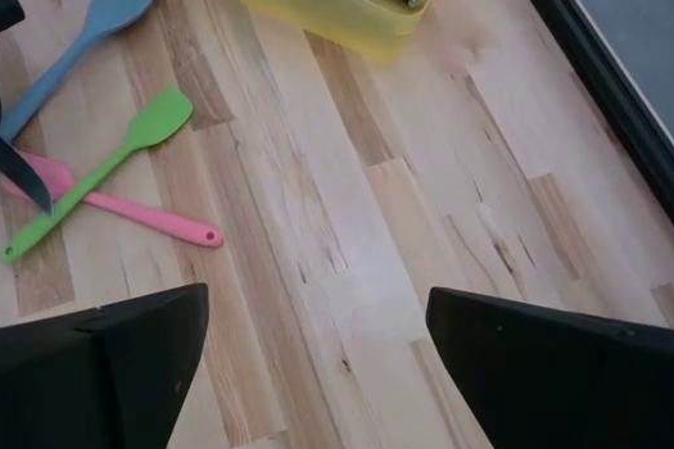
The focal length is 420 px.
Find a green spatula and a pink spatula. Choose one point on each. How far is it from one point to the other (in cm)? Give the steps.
Green spatula: pixel (158, 121), depth ≈ 37.4 cm
Pink spatula: pixel (193, 231), depth ≈ 34.2 cm
Offset in the image plane ≈ 10.7 cm
Depth offset = 37.4 - 34.2 = 3.2 cm
Total distance = √(offset in the image plane² + depth offset²) = √(10.7² + 3.2²) = 11.2 cm
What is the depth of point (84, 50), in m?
0.390
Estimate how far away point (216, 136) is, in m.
0.375
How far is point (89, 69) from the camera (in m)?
0.395
